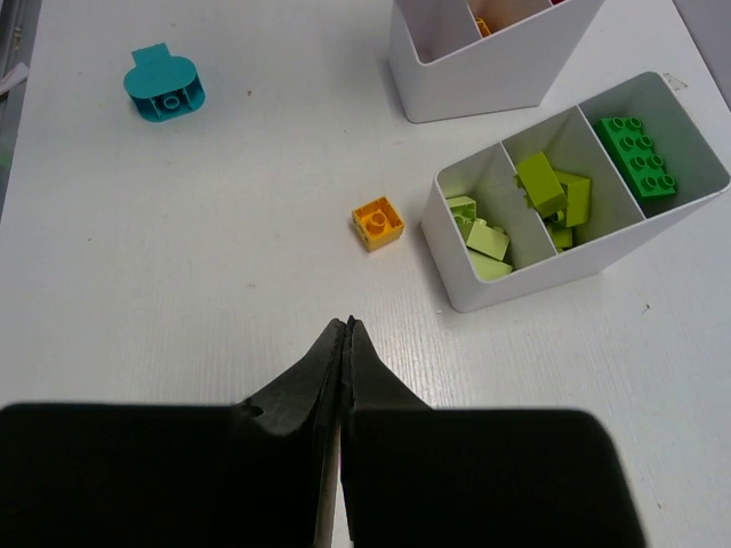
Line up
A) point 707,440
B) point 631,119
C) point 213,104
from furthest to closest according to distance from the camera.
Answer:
point 213,104 > point 707,440 > point 631,119

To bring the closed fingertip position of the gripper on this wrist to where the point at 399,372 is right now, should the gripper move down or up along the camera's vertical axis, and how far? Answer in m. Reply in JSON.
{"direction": "down", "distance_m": 0.054}

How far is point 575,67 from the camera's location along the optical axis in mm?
469

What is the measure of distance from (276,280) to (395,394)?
0.951ft

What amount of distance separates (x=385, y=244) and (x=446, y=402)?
13.6 centimetres

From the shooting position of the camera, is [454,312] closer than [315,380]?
No

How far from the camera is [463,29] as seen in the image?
376 mm

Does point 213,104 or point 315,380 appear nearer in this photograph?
point 315,380

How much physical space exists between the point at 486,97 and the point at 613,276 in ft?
0.652

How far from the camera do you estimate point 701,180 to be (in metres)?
0.277

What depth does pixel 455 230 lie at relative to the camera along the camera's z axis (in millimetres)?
312

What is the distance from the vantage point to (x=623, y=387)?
348 millimetres

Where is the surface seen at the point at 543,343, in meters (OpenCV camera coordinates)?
(0.142, 0.050, 0.358)

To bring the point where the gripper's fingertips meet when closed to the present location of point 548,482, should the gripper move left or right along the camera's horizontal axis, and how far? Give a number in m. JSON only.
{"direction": "right", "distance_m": 0.019}

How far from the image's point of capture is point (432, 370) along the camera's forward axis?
345 millimetres

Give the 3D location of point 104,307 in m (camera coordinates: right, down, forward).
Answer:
(-0.204, 0.021, 0.347)

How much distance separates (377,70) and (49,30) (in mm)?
333

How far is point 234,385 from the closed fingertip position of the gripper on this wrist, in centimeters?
21.2

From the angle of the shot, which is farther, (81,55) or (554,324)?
(81,55)

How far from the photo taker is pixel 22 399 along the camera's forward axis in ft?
1.047

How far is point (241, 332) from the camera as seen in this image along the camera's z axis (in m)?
0.346

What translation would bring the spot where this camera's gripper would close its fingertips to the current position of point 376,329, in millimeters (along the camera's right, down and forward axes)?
(15, 22, 204)

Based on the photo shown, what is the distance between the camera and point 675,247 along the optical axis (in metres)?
0.397

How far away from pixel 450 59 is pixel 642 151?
0.161 metres

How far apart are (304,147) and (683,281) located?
356 mm

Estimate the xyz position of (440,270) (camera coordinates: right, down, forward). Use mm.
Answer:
(61, -9, 366)

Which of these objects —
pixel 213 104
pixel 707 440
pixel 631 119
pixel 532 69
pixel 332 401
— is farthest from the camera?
pixel 213 104
